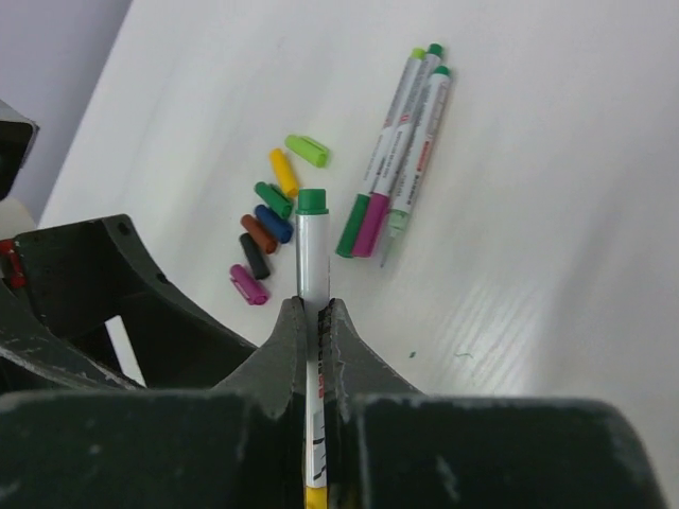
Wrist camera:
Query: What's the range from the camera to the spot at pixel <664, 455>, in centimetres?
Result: About 18.9 cm
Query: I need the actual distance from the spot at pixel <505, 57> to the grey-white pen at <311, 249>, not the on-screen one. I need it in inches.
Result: About 7.7 in
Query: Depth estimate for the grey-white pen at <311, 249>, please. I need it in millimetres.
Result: About 142 mm
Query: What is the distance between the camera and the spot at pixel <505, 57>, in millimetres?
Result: About 264 mm
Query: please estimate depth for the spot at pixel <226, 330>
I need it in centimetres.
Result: About 22.0 cm
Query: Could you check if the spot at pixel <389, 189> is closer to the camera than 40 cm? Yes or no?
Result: Yes
